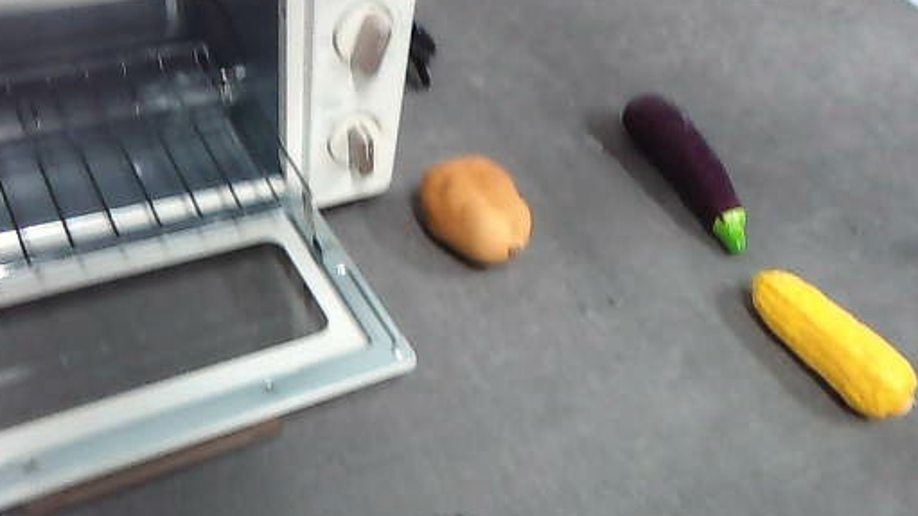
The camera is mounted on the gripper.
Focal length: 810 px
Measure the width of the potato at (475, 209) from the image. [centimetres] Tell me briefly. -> In reality, the potato at (475, 209) is 6.6 cm wide.
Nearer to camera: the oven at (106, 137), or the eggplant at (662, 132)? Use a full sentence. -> Comparing the oven at (106, 137) with the eggplant at (662, 132), the nearer to the camera is the oven.
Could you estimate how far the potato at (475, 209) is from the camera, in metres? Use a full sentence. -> The distance between the lens and the potato at (475, 209) is 0.549 m.
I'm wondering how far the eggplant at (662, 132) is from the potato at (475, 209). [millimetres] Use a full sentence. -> The direct distance between the potato at (475, 209) and the eggplant at (662, 132) works out to 214 mm.
